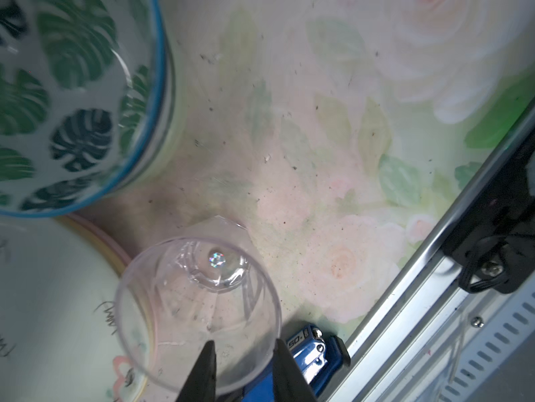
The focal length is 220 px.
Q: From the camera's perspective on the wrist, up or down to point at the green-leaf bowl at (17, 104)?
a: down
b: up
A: b: up
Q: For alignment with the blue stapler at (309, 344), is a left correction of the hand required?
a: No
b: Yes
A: a: No
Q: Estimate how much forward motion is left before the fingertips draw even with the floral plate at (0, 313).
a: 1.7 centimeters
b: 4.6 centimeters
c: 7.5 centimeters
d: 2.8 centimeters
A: c: 7.5 centimeters
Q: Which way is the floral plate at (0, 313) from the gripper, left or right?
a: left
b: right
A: a: left
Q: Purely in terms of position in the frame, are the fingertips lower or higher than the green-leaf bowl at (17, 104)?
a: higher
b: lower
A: b: lower
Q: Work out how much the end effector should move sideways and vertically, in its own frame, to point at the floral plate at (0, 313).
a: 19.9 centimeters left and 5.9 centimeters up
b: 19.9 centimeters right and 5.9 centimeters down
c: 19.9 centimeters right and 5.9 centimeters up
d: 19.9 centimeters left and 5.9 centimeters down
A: d: 19.9 centimeters left and 5.9 centimeters down
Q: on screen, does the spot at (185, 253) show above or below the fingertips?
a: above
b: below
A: a: above
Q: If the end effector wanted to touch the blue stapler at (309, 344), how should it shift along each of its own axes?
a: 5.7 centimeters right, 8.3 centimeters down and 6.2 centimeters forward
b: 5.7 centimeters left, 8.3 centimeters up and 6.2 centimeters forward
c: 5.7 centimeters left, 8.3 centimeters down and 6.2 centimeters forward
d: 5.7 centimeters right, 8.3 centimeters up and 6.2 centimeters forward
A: a: 5.7 centimeters right, 8.3 centimeters down and 6.2 centimeters forward
